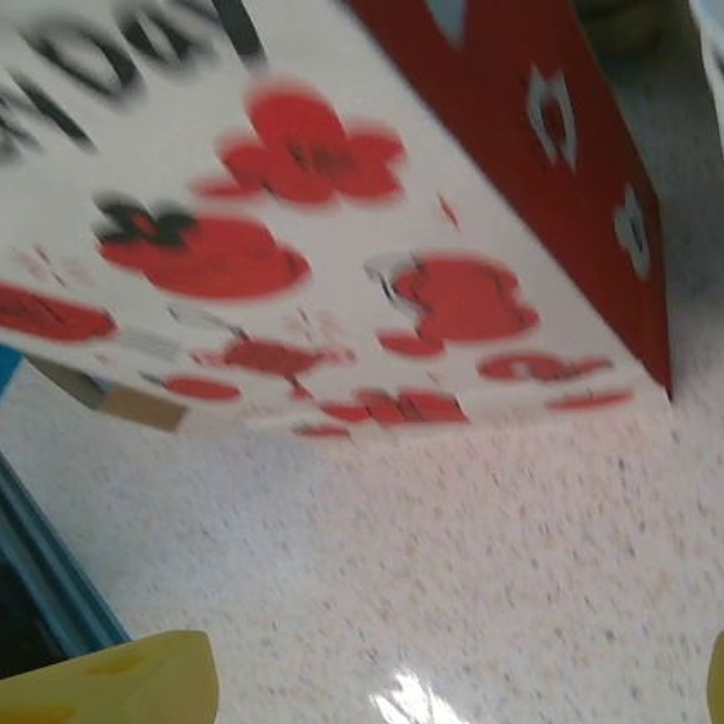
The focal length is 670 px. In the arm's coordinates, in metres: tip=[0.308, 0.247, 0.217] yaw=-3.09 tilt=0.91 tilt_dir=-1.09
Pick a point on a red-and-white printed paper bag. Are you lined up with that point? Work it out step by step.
Red-and-white printed paper bag: pixel (309, 217)
Spot straight below the gripper: (704, 655)
Error right in the picture ≈ -0.047 m
Error up in the picture ≈ 0.101 m
Picture right, in the arm's axes = (cos(yaw), sin(yaw)) = (cos(-3.09), sin(-3.09)) = (-0.999, -0.052)
Picture up, in the arm's axes = (-sin(yaw), cos(yaw)) = (0.052, -0.999)
Move = error right × picture right + error up × picture up = -0.047 × (-0.999, -0.052) + 0.101 × (0.052, -0.999) = (0.052, -0.098) m
Goal = tip + move = (0.308, 0.247) + (0.052, -0.098) = (0.360, 0.149) m
Distance to move = √(0.052² + (-0.098)²) = 0.111 m
Lined up (within 0.02 m)? 0.111 ≥ 0.02, so no
